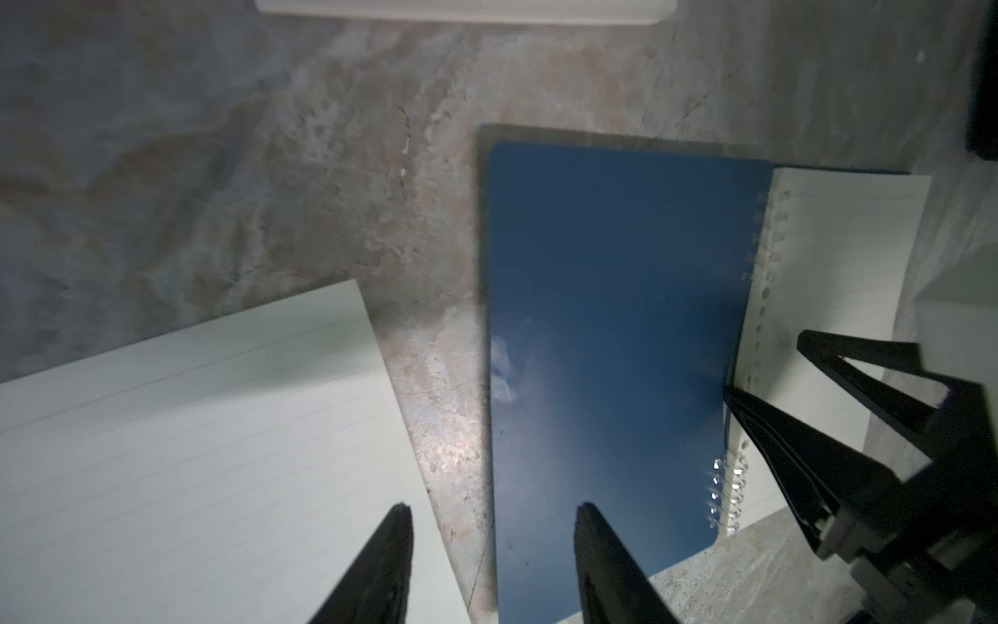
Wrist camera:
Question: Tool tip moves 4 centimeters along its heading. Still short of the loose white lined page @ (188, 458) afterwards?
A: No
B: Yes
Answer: A

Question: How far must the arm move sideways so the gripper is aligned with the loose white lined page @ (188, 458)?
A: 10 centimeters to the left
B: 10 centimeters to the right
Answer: A

